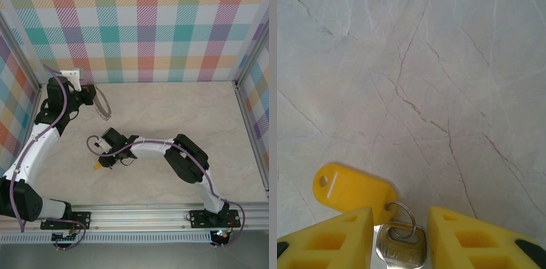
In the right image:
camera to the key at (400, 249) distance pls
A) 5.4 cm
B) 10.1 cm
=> B)
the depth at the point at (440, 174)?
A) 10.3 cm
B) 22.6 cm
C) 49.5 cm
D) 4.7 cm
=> A)
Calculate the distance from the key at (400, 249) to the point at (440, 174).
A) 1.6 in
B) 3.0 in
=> A)
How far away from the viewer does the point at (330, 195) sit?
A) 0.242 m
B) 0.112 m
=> B)
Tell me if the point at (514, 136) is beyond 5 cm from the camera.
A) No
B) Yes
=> B)
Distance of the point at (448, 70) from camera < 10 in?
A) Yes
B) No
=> A)
